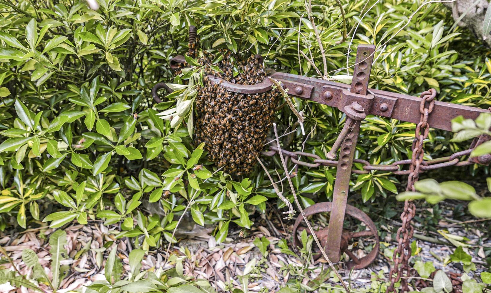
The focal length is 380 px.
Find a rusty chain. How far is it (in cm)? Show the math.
Position in the image: (394, 169)
Edges: (393, 291), (421, 94)
Apparent size = √((421 − 393)² + (291 − 94)²) = 199 px
Actual size ≈ 48.8 cm
Depth = focal length × actual size / apparent size = 380 × 48.8 / 199 = 93.2 cm
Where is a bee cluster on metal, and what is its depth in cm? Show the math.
Position in the image: (233, 113)
Edges: (230, 52), (236, 175)
Apparent size = √((236 − 230)² + (175 − 52)²) = 123 px
Actual size ≈ 33.2 cm
Depth = focal length × actual size / apparent size = 380 × 33.2 / 123 = 102.6 cm
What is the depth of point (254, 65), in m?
1.018
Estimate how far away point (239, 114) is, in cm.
97.0
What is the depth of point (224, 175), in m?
1.122
